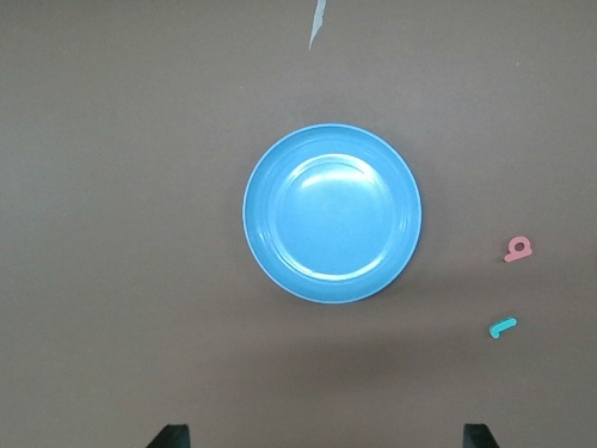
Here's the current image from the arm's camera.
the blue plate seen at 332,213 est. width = 20 cm
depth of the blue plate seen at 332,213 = 53 cm
